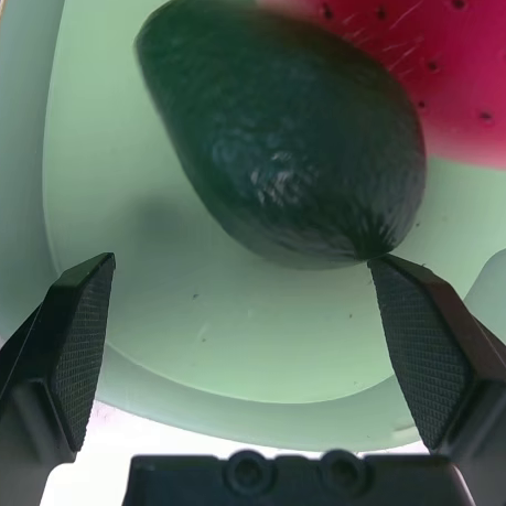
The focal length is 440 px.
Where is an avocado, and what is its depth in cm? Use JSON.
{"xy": [297, 137], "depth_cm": 10.3}
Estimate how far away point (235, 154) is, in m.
0.11
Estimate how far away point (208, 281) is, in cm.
16.1
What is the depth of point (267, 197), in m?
0.11
